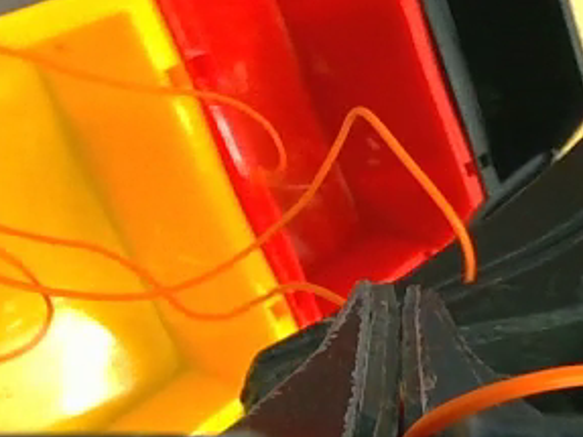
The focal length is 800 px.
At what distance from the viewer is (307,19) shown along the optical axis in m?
0.374

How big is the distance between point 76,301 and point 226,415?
0.073m

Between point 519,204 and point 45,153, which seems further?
point 45,153

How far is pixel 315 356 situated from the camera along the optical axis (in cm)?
10.7

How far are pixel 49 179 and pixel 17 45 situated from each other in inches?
3.60

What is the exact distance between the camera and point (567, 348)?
0.553ft

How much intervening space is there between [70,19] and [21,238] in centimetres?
10.0

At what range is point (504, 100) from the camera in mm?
460

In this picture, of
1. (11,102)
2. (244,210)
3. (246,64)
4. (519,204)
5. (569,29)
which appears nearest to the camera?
(519,204)

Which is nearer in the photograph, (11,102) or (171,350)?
(11,102)

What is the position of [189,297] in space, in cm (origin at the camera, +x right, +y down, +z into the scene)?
(-3.8, 3.1, 31.9)

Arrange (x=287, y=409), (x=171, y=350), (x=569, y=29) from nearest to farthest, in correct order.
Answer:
(x=287, y=409)
(x=171, y=350)
(x=569, y=29)

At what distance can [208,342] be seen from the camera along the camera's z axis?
327 millimetres

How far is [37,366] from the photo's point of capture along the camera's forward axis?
31.3 centimetres

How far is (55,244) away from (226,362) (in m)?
0.079

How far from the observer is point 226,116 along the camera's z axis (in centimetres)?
27.5

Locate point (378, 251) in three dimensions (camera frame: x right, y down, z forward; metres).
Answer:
(0.044, 0.016, 0.392)

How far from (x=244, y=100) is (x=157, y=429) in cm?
14.7

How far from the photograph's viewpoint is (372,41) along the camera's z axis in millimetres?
353

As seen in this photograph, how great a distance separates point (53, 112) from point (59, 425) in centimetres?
11.8

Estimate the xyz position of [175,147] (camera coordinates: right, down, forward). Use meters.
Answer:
(-0.037, -0.024, 0.273)

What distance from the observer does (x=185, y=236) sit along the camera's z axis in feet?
0.975

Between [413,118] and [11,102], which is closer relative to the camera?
[11,102]
